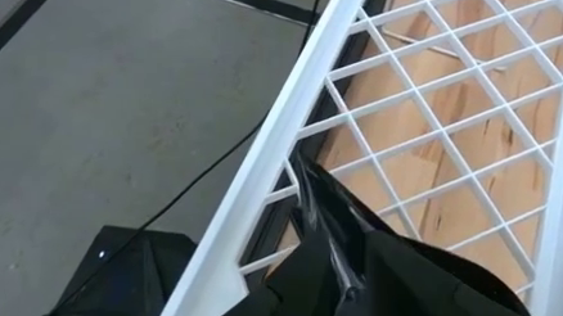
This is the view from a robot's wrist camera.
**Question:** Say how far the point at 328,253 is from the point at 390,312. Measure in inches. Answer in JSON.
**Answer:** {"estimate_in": 0.7}

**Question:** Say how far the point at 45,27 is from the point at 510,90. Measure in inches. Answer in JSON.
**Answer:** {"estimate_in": 65.2}

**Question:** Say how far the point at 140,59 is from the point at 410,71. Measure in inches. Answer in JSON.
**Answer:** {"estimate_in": 50.4}

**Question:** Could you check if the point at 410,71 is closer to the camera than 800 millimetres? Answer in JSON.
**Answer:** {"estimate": true}

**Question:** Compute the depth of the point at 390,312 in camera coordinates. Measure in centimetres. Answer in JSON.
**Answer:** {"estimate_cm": 8.1}

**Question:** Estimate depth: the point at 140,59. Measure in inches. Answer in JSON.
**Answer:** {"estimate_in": 58.5}

